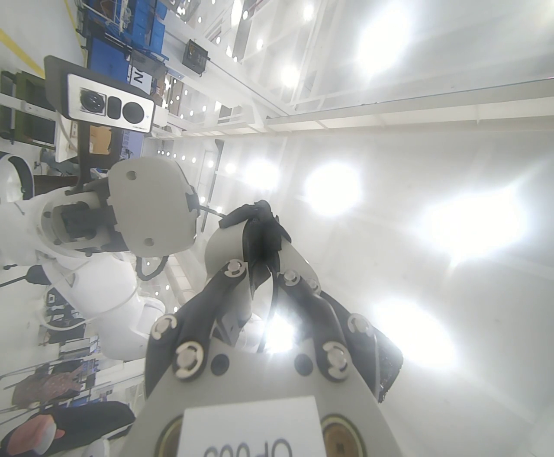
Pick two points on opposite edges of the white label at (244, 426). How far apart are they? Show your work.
Physical size ≈ 3.5 cm
Edge pixels: (182, 426), (320, 426)
Apparent size = 320 − 182 = 138 px
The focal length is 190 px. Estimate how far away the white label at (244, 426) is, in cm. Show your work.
Distance from the camera = focal length × physical size ÷ apparent size = 190 × 3.5 ÷ 138 = 4.8 cm
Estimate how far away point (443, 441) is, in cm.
277.1
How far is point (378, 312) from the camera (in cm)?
343.0
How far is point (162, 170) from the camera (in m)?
0.108
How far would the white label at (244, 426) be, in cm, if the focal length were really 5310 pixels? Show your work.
Distance from the camera = focal length × physical size ÷ apparent size = 5310 × 3.5 ÷ 138 = 134.7 cm
